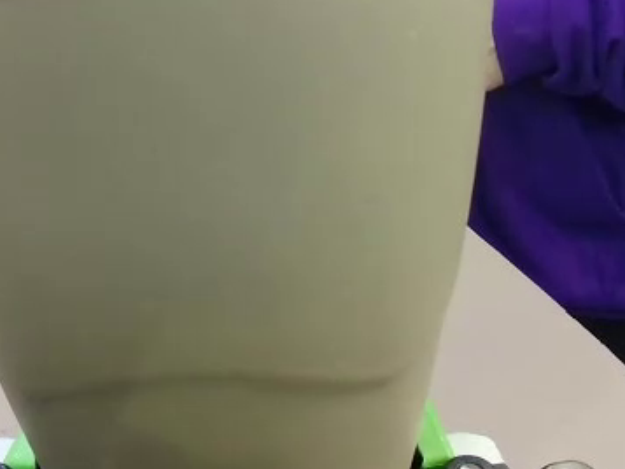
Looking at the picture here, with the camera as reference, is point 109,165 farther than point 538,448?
No

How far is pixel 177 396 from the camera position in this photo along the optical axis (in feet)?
0.250

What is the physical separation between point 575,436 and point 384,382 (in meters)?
0.148

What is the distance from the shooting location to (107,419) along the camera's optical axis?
79 mm

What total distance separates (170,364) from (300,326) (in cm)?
1.6

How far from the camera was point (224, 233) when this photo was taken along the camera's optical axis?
0.212 ft

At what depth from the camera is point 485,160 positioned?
0.577 metres

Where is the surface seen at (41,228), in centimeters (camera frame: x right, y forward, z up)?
(-2.9, 6.3, 0.0)

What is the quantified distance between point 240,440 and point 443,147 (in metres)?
0.045

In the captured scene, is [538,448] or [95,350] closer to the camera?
[95,350]

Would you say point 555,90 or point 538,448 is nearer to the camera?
point 538,448

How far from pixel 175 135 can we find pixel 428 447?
8.2 centimetres

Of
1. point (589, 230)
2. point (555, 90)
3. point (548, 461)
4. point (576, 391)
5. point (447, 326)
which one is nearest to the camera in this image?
point (548, 461)

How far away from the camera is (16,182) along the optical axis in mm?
60

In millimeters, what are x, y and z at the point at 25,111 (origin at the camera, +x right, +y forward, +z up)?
(-28, 56, 12)

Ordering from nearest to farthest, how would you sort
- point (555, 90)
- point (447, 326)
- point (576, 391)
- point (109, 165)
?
point (109, 165)
point (576, 391)
point (447, 326)
point (555, 90)

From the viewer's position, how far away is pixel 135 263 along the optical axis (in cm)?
6.5

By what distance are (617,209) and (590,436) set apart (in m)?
0.359

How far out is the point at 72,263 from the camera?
66 mm

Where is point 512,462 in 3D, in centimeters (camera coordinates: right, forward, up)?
(6.5, 18.9, -7.3)

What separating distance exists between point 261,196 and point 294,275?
1.1 centimetres

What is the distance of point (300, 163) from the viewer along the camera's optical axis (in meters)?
0.062

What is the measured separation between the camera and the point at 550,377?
22.5cm
